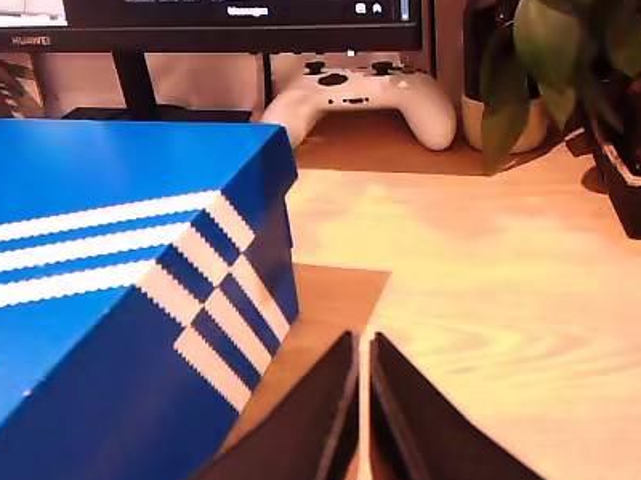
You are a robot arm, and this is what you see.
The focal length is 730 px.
The actual distance between pixel x=606, y=77 and pixel x=55, y=320 is close to 366 millimeters.
The depth at pixel x=523, y=332 is 377 millimeters.
Of the two, pixel x=68, y=85 and pixel x=417, y=250, the one nearest the camera is pixel x=417, y=250.
Subtracting the depth of pixel x=55, y=320 from that of pixel x=473, y=276 gives 194 millimeters.
